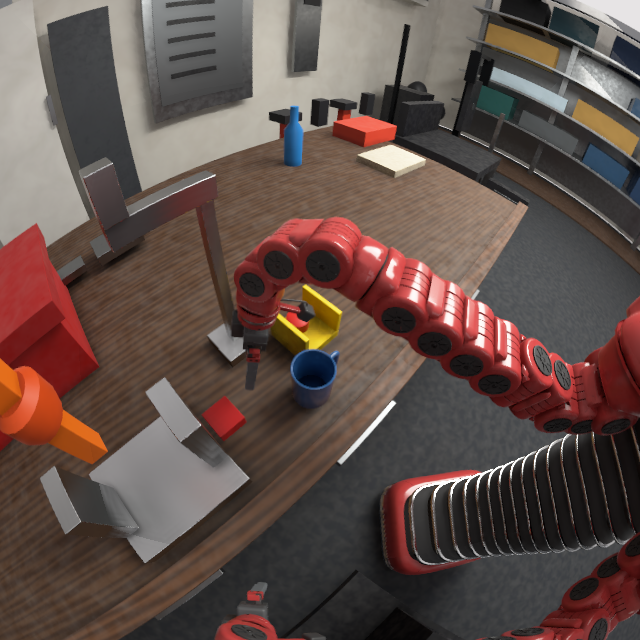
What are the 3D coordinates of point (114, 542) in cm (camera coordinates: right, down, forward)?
(-42.4, 45.9, 41.6)

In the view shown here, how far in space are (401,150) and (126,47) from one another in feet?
8.321

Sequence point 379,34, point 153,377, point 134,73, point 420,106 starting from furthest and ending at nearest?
1. point 379,34
2. point 420,106
3. point 134,73
4. point 153,377

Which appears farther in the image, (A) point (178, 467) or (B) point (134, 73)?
(B) point (134, 73)

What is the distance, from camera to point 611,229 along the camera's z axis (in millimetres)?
3579

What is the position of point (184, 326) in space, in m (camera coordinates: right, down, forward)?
(-0.358, 0.017, 0.760)

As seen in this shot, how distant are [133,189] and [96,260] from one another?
2075mm

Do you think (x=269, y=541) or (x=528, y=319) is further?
(x=528, y=319)

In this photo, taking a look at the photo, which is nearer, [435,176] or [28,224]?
[435,176]

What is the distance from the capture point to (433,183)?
4.554ft

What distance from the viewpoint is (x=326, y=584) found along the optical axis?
3.333 ft

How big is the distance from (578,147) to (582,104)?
3.513 ft

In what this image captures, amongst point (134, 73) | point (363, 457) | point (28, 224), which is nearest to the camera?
point (363, 457)

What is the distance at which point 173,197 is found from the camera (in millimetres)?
368

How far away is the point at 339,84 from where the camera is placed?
3596 millimetres

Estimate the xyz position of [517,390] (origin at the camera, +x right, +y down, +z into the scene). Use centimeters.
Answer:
(28.9, 10.3, 37.9)

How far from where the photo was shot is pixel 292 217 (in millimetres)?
1084

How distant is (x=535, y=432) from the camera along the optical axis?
149.9 centimetres

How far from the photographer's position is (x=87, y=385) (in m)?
0.623

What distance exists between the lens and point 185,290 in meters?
0.836

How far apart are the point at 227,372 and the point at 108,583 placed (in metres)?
0.578

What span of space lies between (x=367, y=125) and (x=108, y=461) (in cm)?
201.5

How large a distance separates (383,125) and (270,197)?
1.081 meters
